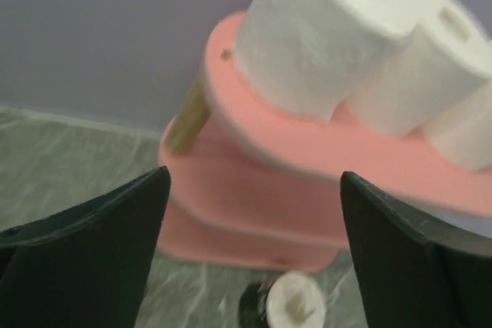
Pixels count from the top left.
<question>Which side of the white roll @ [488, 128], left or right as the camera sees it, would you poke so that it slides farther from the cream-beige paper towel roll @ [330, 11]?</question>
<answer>Left</answer>
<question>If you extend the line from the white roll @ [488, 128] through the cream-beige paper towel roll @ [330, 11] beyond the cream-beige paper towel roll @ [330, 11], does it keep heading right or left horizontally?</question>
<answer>Left</answer>
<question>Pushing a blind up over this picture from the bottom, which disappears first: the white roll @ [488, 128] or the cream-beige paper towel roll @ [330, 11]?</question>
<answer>The white roll</answer>
